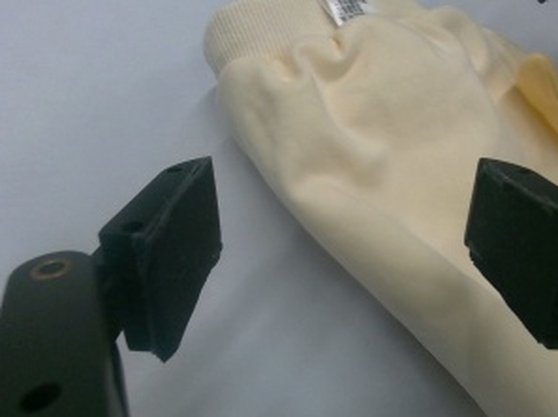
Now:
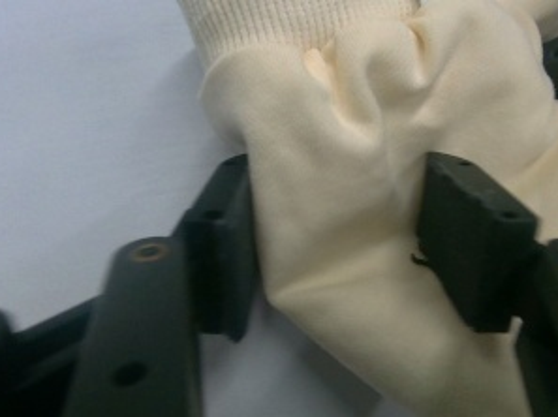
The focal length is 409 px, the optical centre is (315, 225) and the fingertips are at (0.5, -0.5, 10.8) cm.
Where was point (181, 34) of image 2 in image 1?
[208, 75]
